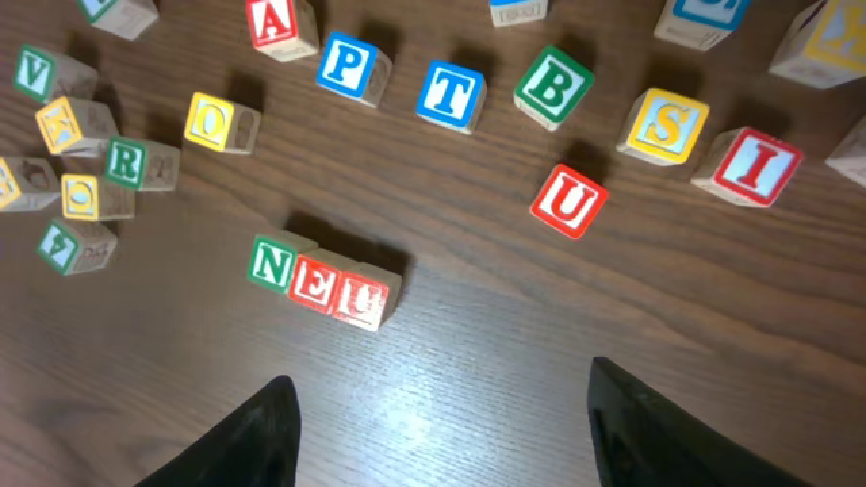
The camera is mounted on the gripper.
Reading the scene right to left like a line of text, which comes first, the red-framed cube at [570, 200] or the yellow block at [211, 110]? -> the red-framed cube
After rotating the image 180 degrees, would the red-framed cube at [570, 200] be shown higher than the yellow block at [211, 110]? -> yes
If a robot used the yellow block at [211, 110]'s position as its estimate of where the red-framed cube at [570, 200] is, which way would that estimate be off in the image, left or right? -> left
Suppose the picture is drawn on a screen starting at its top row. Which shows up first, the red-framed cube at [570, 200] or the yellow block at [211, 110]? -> the yellow block
